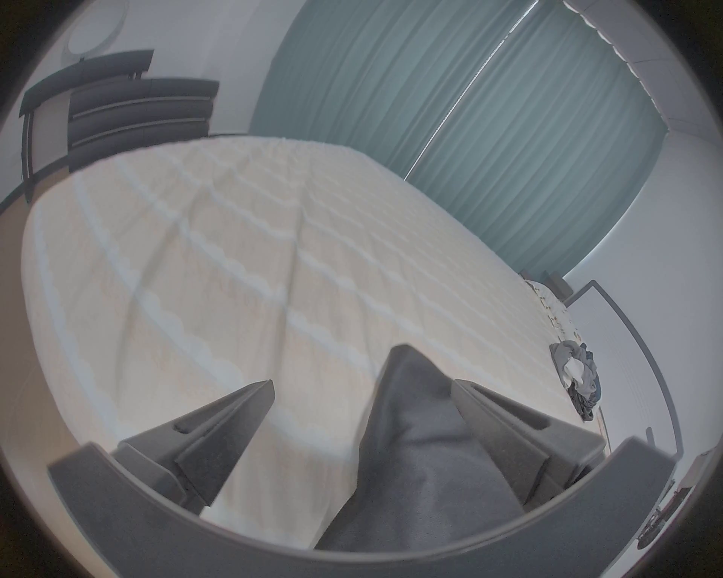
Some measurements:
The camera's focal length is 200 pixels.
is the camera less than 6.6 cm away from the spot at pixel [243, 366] no
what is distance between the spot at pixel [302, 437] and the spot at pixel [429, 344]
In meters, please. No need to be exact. about 0.17 m
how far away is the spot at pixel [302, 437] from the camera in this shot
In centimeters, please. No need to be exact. about 10 cm
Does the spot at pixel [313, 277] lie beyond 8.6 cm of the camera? yes
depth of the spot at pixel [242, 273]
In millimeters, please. about 157 mm
